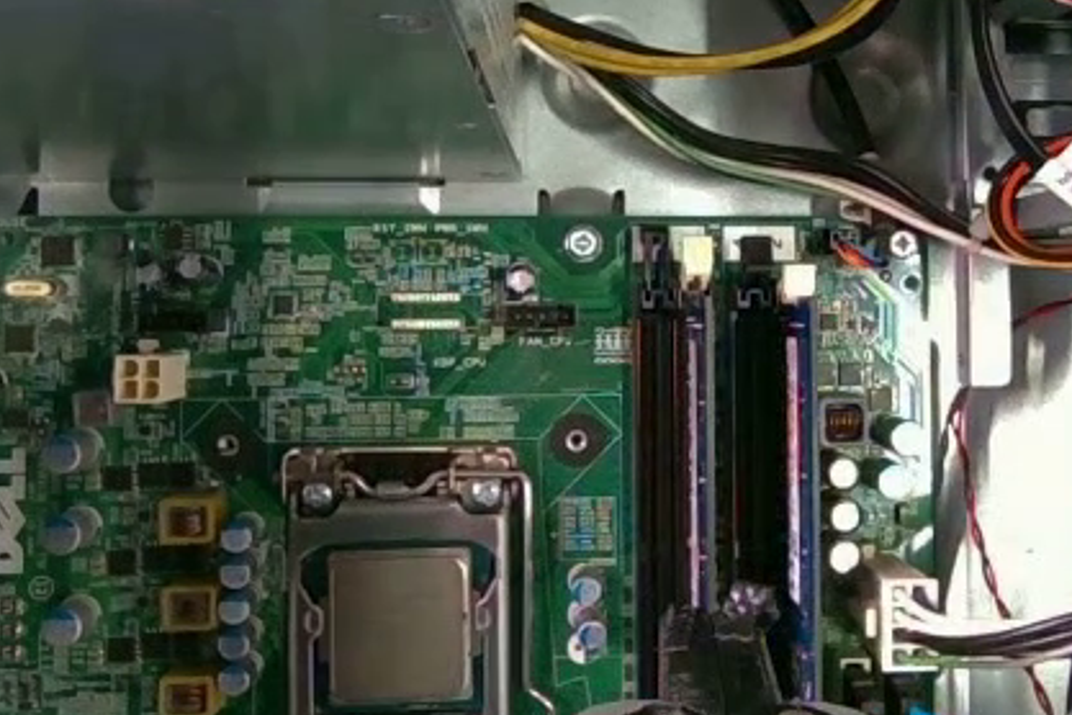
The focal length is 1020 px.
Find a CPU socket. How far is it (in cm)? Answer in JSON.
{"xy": [410, 541], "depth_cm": 21.8}
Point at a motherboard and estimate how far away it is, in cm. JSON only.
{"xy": [217, 510], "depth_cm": 21.4}
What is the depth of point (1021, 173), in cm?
20.8
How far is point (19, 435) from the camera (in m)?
0.217
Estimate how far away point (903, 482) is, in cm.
22.5
